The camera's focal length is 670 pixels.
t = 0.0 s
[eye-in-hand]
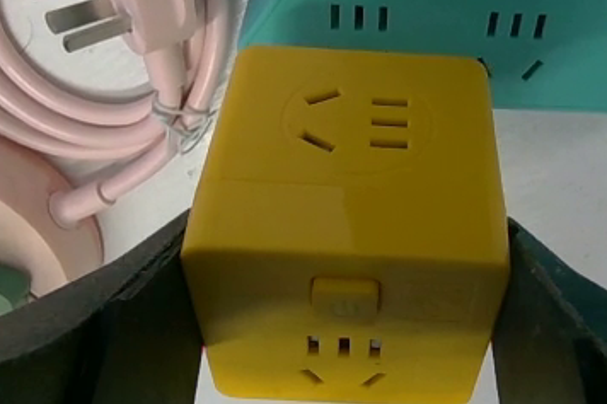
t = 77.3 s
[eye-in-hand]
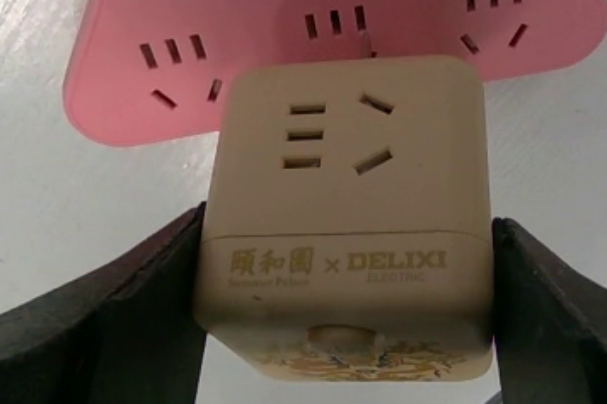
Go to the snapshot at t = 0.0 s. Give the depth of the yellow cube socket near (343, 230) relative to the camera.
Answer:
11.9 centimetres.
